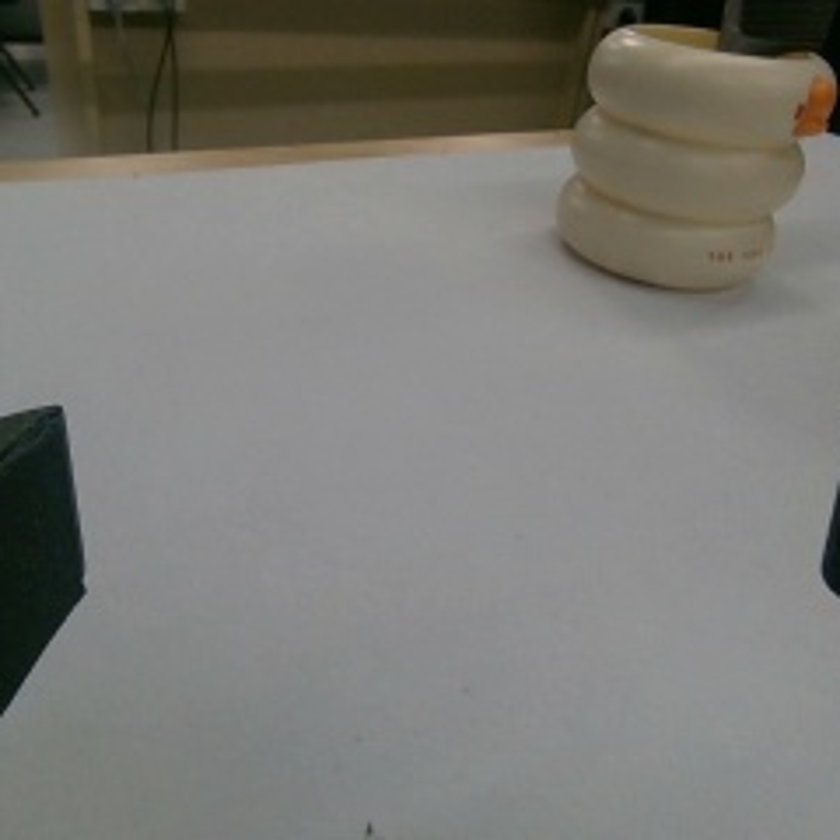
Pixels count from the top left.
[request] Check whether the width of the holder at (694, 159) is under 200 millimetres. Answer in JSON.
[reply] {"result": true}
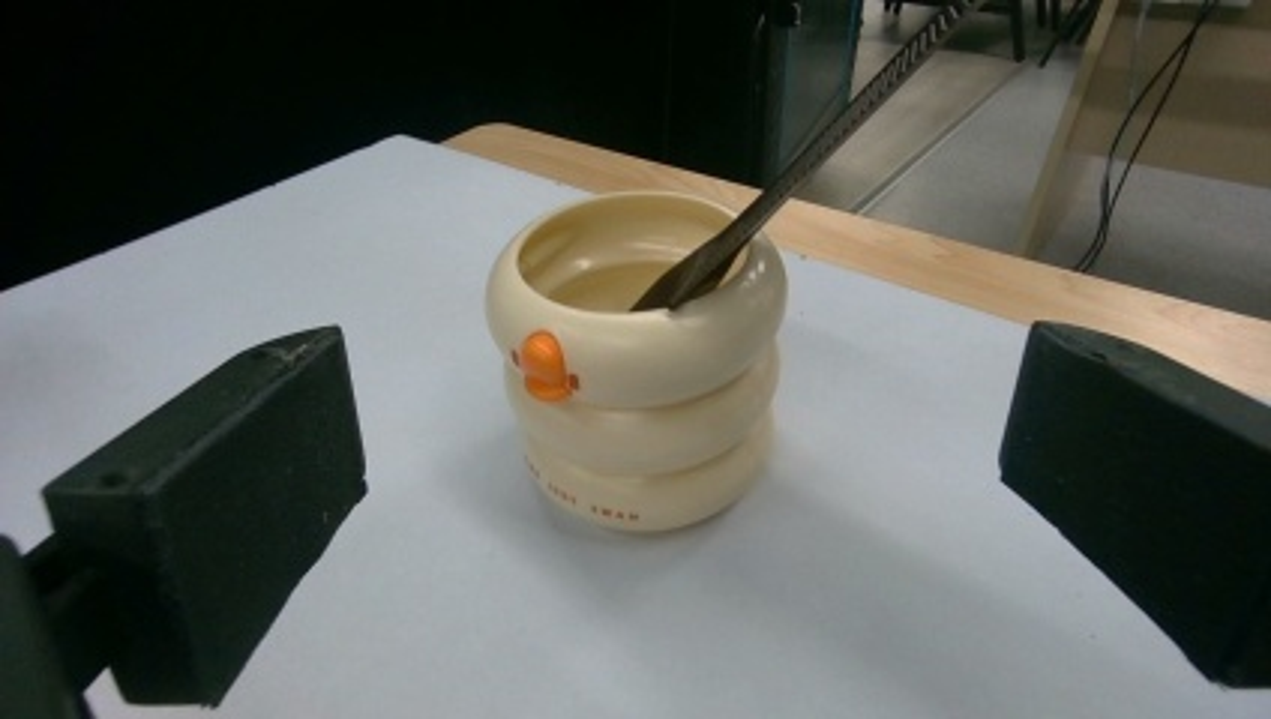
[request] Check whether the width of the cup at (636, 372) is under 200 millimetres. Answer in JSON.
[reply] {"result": true}
